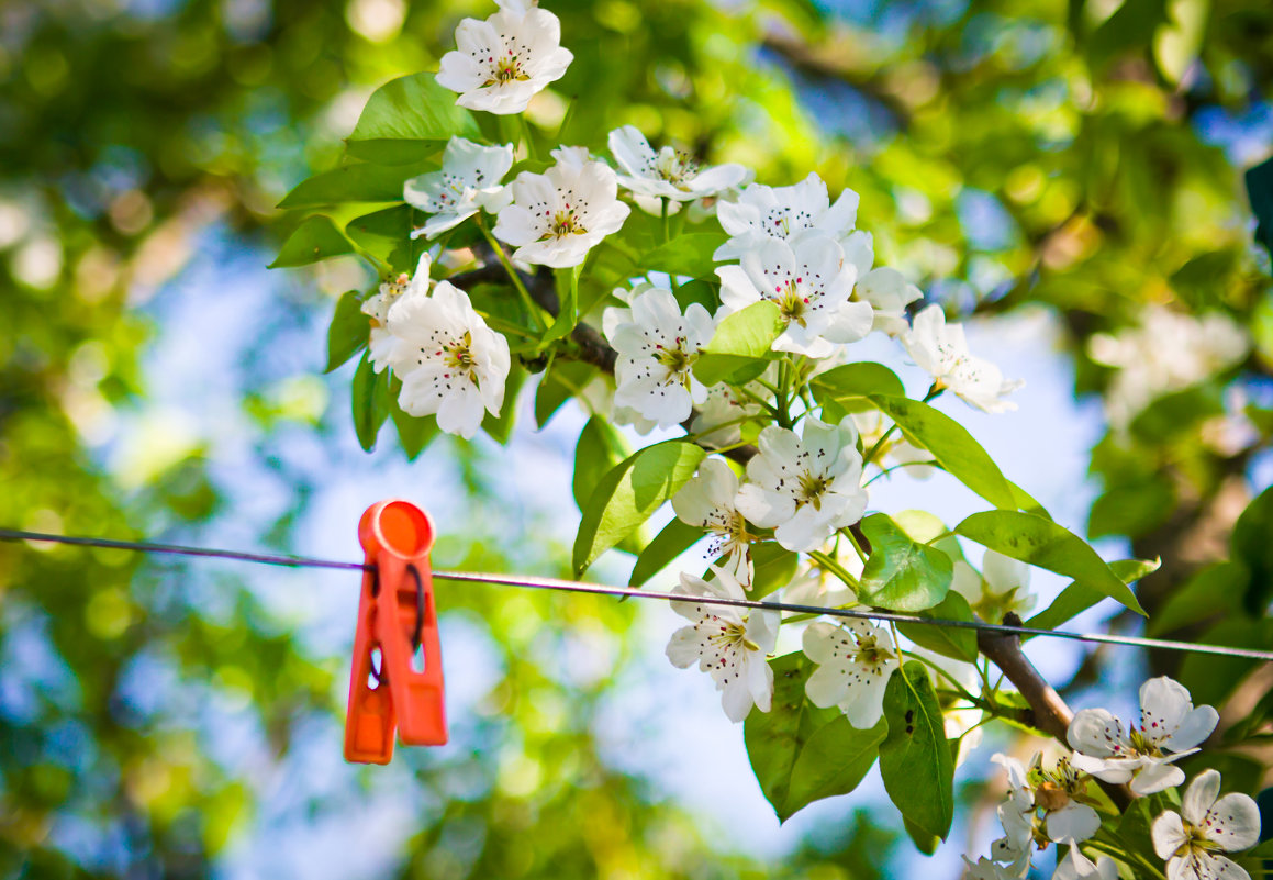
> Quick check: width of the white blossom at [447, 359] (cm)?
Just about 2.8cm.
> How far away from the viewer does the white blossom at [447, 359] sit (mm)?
Somewhere near 348mm.
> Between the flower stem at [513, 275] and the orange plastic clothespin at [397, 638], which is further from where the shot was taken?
The flower stem is further away.
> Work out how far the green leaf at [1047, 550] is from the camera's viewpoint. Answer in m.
It's roughly 0.326m from the lens.
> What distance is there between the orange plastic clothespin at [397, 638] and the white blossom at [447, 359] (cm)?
Best guess: 8.8cm.
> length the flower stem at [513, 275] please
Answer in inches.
That's around 1.5in.
